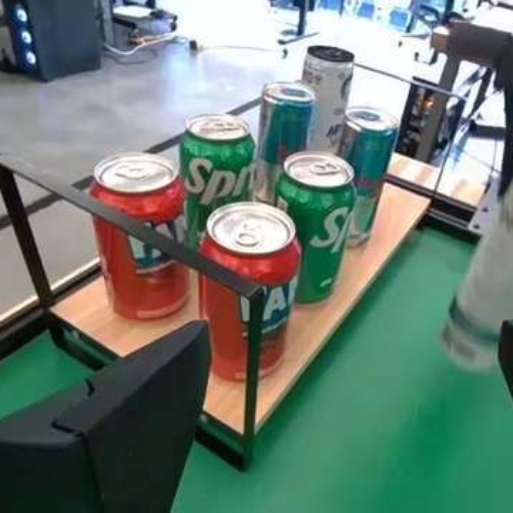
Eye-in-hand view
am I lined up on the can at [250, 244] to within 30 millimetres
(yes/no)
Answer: no
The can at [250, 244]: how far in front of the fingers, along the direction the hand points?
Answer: Along the tool axis, the can at [250, 244] sits beyond the tool tip by 171 millimetres.
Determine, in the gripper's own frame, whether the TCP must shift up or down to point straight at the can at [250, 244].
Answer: In the gripper frame, the vertical direction toward the can at [250, 244] is down.
